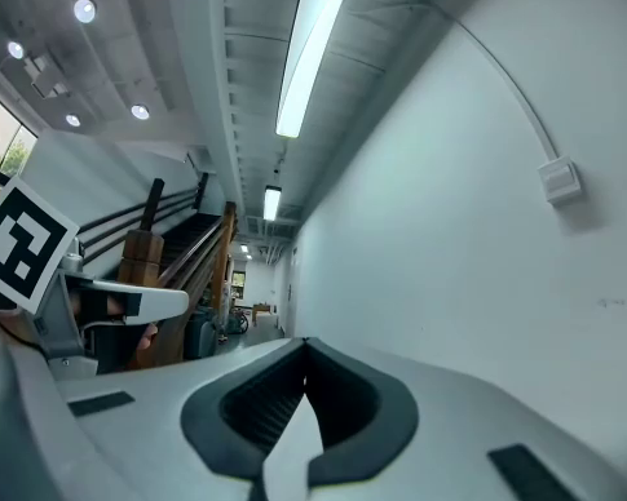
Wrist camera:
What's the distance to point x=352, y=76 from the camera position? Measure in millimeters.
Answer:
1163 millimeters.
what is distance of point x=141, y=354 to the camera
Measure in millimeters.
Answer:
768 millimeters.
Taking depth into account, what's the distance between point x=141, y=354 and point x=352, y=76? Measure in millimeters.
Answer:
2278 millimeters.
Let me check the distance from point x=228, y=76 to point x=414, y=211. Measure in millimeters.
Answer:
1693 millimeters.
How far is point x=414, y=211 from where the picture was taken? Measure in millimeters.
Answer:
810 millimeters.
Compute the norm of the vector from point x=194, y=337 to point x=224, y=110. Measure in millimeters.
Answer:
2344 millimeters.
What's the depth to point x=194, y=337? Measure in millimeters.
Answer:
1919 millimeters.
